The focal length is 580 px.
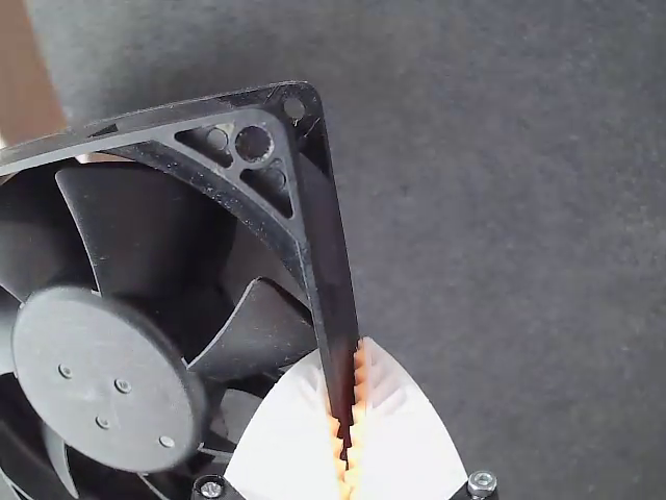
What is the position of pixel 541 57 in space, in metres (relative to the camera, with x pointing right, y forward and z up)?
(0.107, 0.270, 0.109)

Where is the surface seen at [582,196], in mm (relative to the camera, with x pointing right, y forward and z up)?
(127, 277, 35)

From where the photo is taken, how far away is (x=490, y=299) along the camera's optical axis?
0.990 feet

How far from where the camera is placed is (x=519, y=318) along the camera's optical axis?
0.298 meters

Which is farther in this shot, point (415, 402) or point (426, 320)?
point (426, 320)

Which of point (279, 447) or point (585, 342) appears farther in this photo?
point (585, 342)

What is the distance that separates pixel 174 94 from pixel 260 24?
2.87 inches

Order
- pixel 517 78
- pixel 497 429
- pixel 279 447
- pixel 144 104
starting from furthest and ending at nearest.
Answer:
pixel 144 104 → pixel 497 429 → pixel 517 78 → pixel 279 447

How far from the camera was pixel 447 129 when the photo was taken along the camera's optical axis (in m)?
0.293

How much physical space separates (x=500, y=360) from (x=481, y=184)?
98 millimetres

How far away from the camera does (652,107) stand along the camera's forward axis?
0.255 m

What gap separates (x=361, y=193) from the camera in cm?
31.4

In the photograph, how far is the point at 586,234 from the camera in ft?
0.917

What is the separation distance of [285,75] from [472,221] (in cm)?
13.4

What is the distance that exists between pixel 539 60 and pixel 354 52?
10.3 centimetres

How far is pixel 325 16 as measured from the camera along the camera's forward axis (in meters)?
0.301

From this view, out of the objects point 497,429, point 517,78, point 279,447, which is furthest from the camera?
point 497,429

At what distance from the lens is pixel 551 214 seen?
0.932 feet

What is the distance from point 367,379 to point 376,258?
18.7 centimetres

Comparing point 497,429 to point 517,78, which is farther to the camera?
point 497,429

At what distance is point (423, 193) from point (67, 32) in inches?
11.74

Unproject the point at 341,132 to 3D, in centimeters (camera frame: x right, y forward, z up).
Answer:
(0.1, 31.2, 7.2)

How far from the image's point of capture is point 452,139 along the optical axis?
294 millimetres
